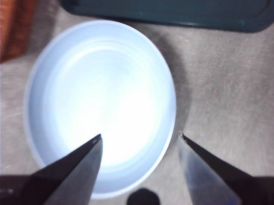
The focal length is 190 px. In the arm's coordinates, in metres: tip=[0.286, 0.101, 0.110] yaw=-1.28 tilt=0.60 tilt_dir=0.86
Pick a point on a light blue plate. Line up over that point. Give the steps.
Light blue plate: pixel (51, 103)
Going straight down, the gripper lands at: (166, 140)
Gap right in the image ≈ -0.166 m
Gap up in the image ≈ 0.045 m
Image right, in the arm's axes = (cos(yaw), sin(yaw)) = (cos(-1.28), sin(-1.28)) = (0.287, -0.958)
Image up, in the arm's axes = (-sin(yaw), cos(yaw)) = (0.958, 0.287)
Move = gap right · image right + gap up · image up = -0.166 · (0.287, -0.958) + 0.045 · (0.958, 0.287) = (-0.005, 0.172) m
Goal = tip + move = (0.286, 0.101) + (-0.005, 0.172) = (0.281, 0.273) m
Distance to move = √((-0.005)² + 0.172²) = 0.172 m
Already lined up (within 0.02 m)? 0.172 ≥ 0.02, so no
